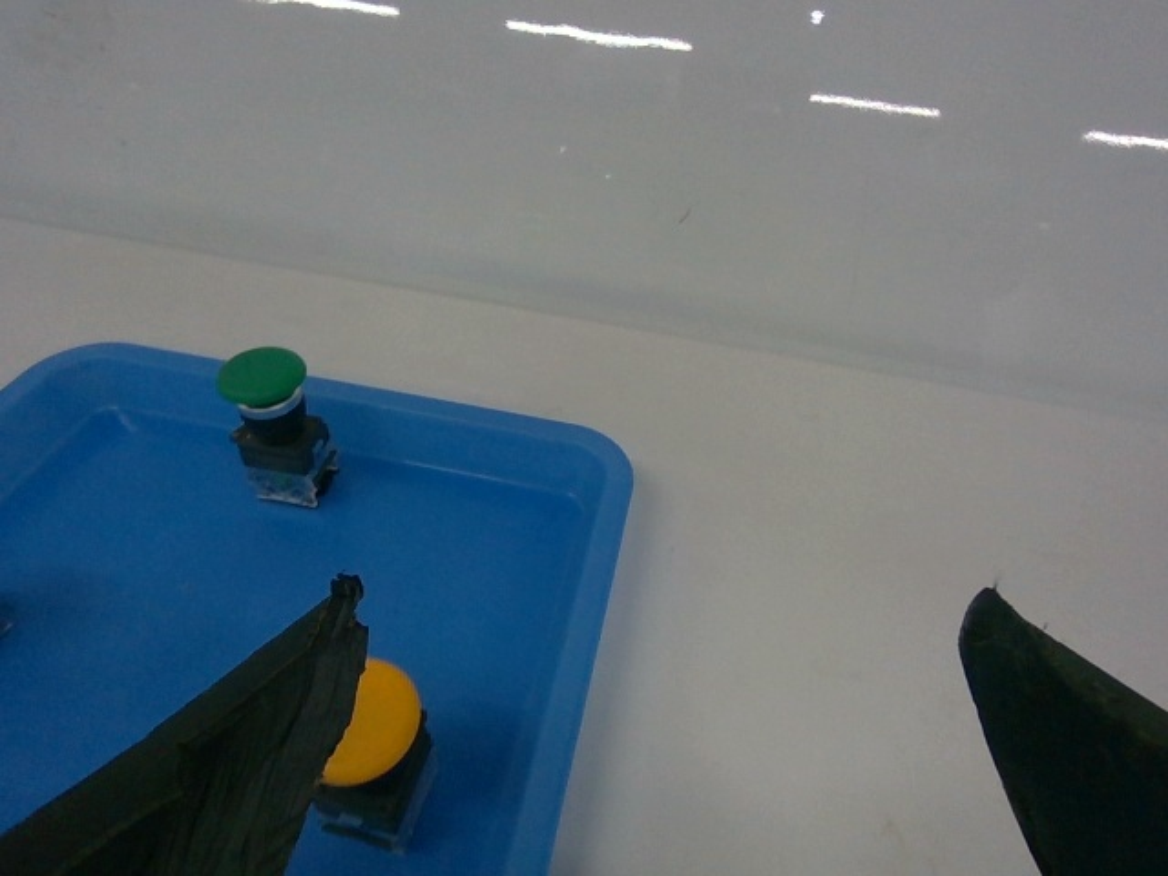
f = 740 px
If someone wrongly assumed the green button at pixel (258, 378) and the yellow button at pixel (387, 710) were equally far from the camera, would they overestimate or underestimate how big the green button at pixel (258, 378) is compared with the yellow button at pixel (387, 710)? underestimate
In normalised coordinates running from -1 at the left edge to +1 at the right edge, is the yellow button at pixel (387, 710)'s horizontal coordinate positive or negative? negative
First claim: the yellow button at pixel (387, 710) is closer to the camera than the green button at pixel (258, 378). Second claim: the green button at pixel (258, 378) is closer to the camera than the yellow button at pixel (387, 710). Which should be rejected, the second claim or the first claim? the second claim
